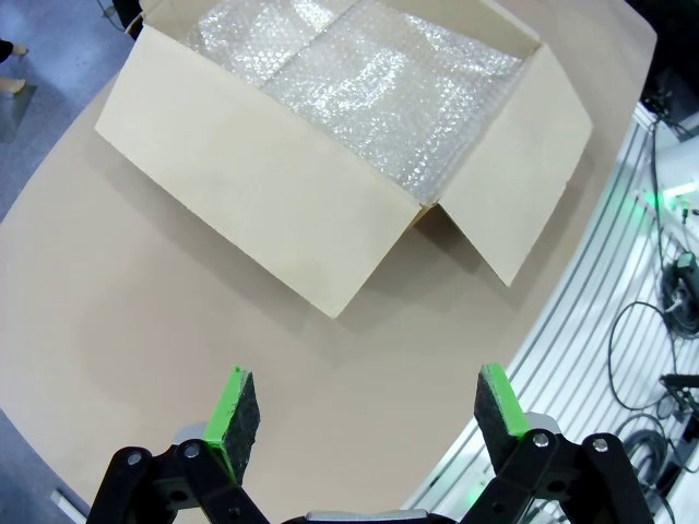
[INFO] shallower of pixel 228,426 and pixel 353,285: Pixel 228,426
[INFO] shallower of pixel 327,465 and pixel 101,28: Pixel 327,465
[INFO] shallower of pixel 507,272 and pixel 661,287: Pixel 507,272
